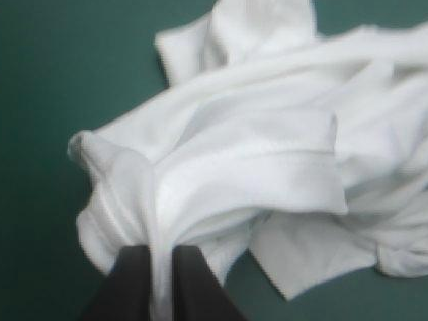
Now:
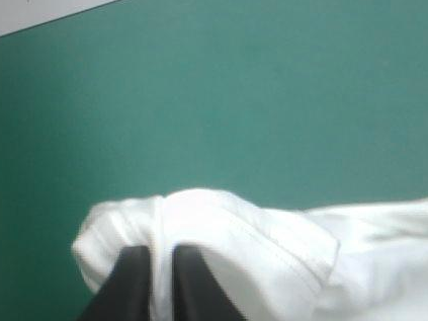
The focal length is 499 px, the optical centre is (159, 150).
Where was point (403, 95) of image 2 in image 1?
out of view
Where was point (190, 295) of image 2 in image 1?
on the gripper
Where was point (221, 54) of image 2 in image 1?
hidden
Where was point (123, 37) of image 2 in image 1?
[117, 34]
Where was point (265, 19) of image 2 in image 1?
[329, 6]
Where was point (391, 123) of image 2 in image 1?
out of view
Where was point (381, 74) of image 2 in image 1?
out of view
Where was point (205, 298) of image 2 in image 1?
on the gripper
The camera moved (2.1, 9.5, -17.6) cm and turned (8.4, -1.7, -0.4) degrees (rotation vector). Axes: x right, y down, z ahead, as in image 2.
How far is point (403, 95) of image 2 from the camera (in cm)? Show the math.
In image 1: out of view, so can't triangulate
Depth by eye ≈ 50.1 cm
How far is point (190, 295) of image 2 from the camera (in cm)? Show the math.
In image 1: it moves with the camera, so can't triangulate
Depth by eye ≈ 9.2 cm
